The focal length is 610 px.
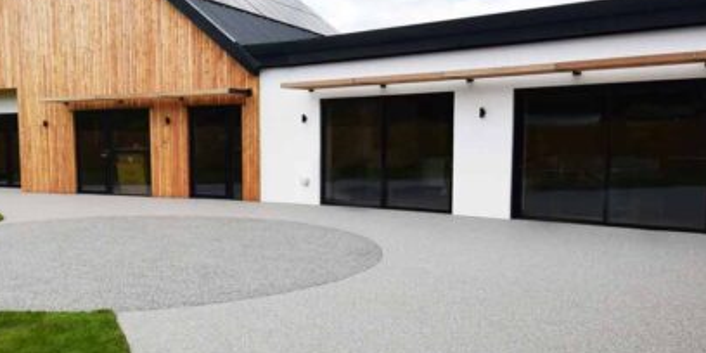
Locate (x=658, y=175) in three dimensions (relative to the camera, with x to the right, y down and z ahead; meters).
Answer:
(4.57, -0.01, 10.74)

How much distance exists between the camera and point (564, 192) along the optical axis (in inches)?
446

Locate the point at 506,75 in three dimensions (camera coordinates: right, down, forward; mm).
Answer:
(2370, -1646, 10769)

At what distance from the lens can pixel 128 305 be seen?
540 centimetres

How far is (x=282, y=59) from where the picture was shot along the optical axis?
12.9m

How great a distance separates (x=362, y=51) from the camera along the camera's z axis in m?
12.2

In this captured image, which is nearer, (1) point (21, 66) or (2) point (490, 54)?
(2) point (490, 54)

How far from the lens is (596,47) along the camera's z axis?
10511 mm

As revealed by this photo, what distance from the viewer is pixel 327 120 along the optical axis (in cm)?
1292

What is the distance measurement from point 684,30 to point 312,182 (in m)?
6.67

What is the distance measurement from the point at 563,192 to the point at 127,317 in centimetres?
833

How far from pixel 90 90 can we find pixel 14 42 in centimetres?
289

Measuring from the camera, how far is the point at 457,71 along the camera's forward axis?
37.0 feet

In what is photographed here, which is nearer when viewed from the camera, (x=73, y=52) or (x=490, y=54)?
(x=490, y=54)

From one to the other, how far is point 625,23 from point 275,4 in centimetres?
1199

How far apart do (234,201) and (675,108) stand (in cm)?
814

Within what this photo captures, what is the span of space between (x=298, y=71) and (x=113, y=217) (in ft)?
16.0

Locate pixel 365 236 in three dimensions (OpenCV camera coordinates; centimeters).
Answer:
(13, 90, 954)

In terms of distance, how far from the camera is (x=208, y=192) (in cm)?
1399

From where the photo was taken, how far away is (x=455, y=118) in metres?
11.7
